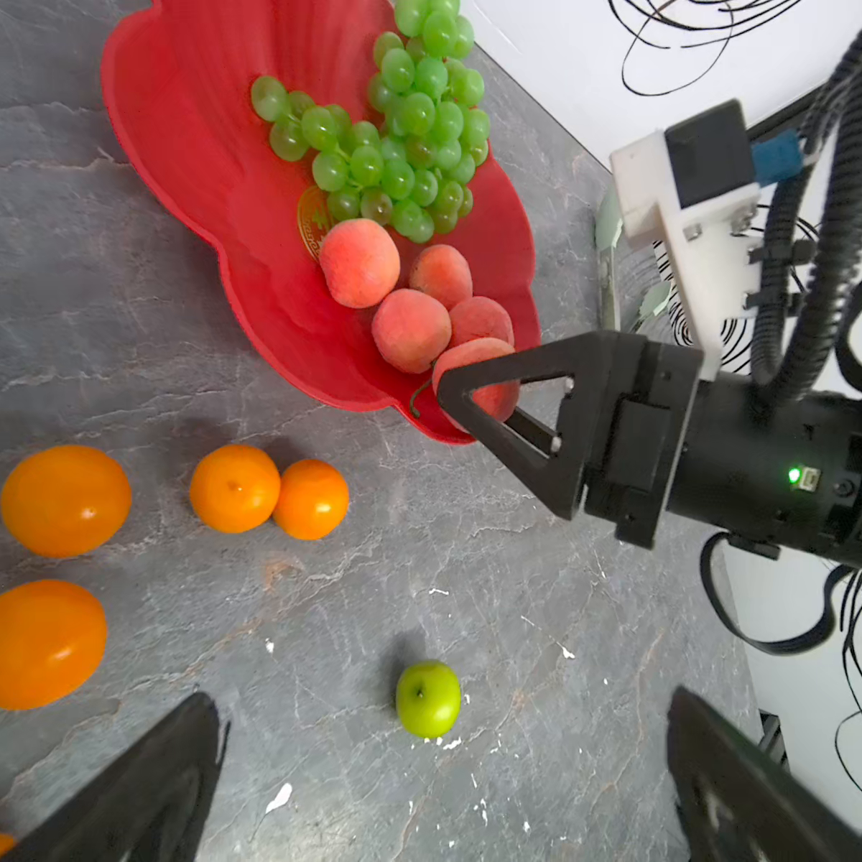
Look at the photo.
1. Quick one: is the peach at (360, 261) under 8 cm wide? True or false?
True
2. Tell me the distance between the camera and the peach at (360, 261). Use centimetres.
About 24.0 cm
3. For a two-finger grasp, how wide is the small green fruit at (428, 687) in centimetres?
About 3.1 cm
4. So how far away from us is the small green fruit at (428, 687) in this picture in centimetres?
About 22.6 cm
